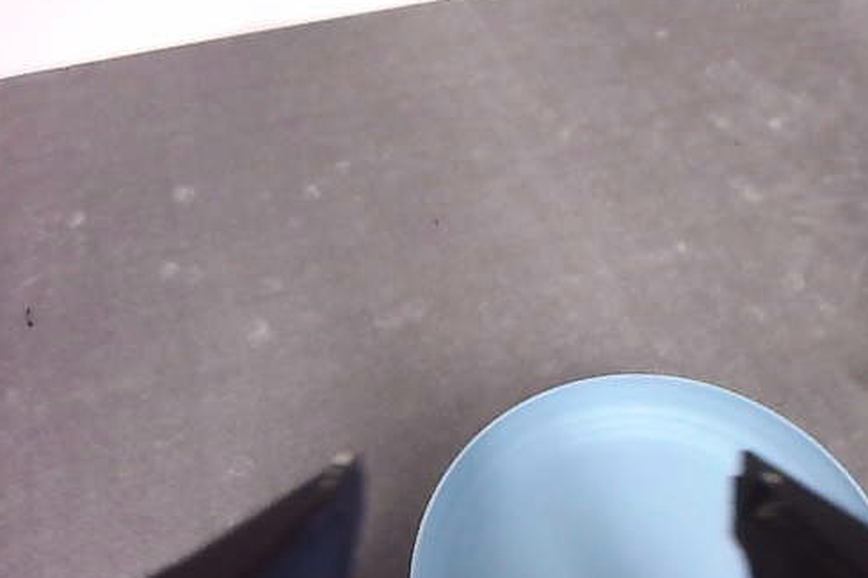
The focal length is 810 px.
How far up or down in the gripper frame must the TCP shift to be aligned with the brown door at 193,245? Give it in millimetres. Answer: can't see any brown door
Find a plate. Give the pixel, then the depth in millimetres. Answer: 642,566, 358 millimetres
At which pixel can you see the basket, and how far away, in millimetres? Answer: can't see any basket
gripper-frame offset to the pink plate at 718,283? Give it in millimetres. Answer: no pink plate visible
